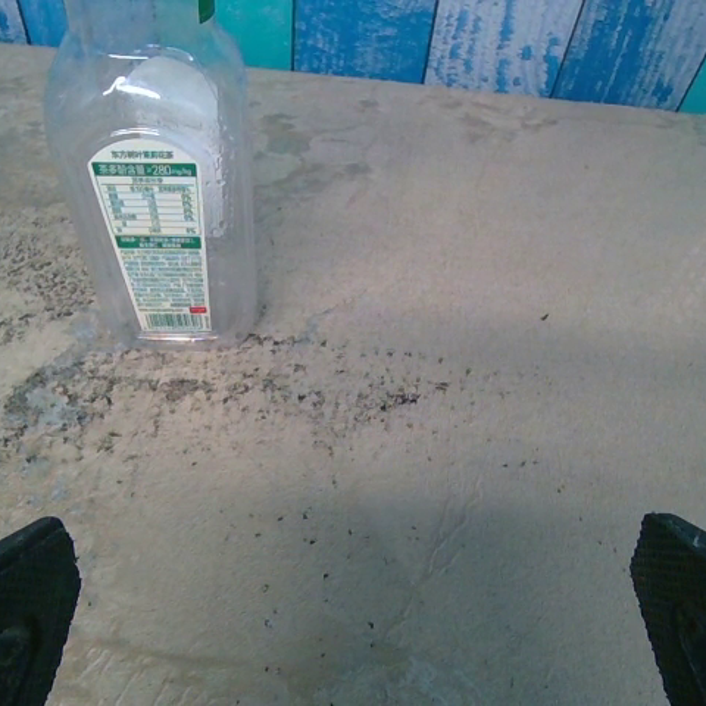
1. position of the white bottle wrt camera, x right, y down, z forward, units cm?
(-5.4, -6.9, 15.6)
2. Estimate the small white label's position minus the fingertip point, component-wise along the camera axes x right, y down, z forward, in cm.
(-6.0, -8.2, 7.2)
